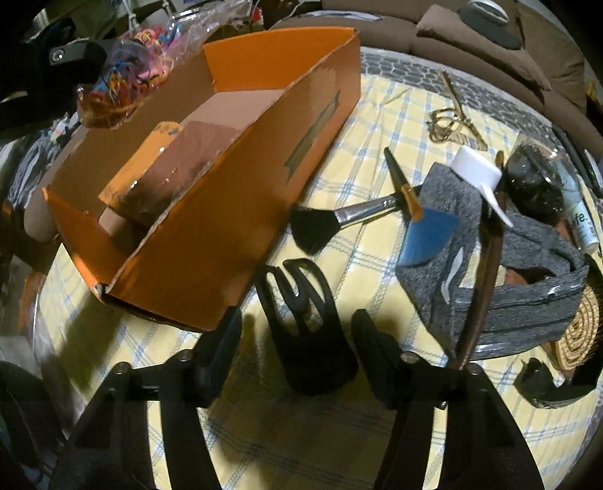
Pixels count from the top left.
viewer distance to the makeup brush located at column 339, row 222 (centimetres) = 14.9
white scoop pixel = column 475, row 166
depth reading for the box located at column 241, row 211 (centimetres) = 10.1
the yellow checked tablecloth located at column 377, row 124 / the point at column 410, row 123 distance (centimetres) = 4.2
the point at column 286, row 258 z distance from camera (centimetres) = 15.2
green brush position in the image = Not in view
